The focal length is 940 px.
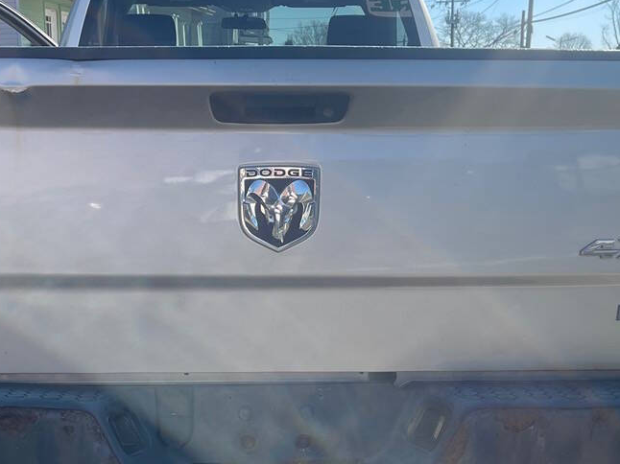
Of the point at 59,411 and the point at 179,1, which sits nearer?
the point at 59,411

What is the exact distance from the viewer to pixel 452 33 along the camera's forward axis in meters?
46.3

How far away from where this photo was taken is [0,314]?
2.38 m

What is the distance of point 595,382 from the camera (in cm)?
260

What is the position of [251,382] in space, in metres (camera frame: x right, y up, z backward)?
(-0.16, -0.41, -2.51)

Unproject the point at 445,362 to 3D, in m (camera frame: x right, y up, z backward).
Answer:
(0.37, -0.36, -2.54)

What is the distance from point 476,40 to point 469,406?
4560cm

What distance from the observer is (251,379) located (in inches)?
98.5

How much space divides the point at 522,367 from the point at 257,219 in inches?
33.1

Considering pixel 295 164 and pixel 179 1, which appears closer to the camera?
pixel 295 164

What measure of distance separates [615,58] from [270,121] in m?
0.92

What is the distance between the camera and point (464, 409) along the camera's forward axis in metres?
2.42

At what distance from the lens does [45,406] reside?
2.34m

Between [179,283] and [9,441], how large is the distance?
602mm

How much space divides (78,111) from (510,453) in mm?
1415

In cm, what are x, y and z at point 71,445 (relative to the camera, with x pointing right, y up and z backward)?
(-62, -55, -235)

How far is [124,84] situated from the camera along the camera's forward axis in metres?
2.35

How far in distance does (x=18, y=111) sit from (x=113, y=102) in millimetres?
237

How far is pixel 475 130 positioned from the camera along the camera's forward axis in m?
2.46

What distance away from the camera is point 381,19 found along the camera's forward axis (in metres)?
4.72
